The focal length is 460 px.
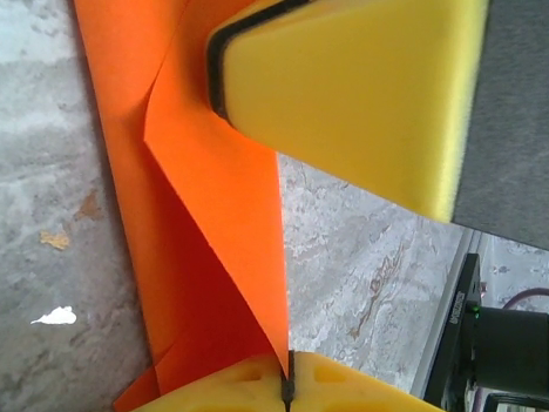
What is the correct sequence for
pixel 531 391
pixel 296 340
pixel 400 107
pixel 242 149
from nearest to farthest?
pixel 400 107
pixel 242 149
pixel 296 340
pixel 531 391

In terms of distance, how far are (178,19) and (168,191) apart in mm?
30

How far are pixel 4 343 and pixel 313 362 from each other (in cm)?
5.0

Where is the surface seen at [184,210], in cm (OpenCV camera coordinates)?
(-1.6, 0.1, 8.3)

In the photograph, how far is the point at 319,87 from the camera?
0.067m

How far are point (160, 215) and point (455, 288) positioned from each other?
1.135ft

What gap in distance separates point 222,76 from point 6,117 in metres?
0.032

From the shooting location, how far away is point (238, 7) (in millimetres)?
94

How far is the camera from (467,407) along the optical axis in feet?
1.090

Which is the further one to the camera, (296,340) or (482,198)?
(296,340)

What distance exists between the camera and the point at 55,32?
0.067m

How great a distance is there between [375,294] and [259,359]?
0.393 feet

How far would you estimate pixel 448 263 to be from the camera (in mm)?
347

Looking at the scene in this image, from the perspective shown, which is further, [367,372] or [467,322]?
[467,322]

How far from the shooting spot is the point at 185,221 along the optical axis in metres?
0.084

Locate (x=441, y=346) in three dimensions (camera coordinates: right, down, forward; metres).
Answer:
(0.116, 0.098, 0.317)

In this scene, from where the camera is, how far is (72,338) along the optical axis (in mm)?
69

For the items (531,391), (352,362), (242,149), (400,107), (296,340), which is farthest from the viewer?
(531,391)

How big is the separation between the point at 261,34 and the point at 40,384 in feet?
0.196

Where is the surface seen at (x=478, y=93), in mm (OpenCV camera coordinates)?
(27, -15, 61)

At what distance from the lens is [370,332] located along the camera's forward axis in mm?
189

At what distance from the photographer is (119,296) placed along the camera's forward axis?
0.253ft

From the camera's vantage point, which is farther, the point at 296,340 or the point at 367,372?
the point at 367,372
